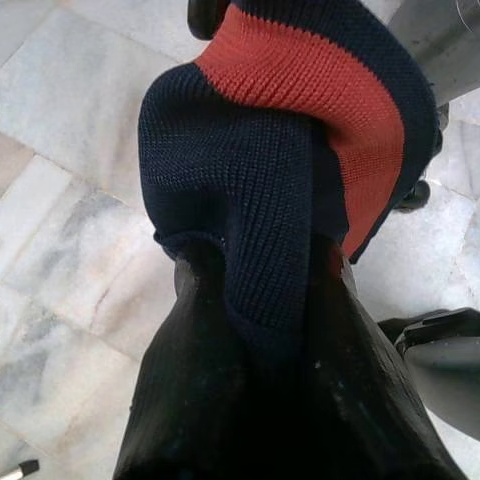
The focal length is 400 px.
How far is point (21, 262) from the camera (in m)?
0.844
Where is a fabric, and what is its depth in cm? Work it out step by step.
Pixel: (297, 130)
Edge pixels: (207, 239), (397, 42)
Span in pixels = √((397 - 207)² + (239 - 42)²) = 274 px
Physical span ≈ 5.1 cm
Distance from the camera = focal length × physical span / span in pixels = 400 × 5.1 / 274 = 7.4 cm
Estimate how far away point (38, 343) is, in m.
0.822
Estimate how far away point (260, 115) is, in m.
0.069
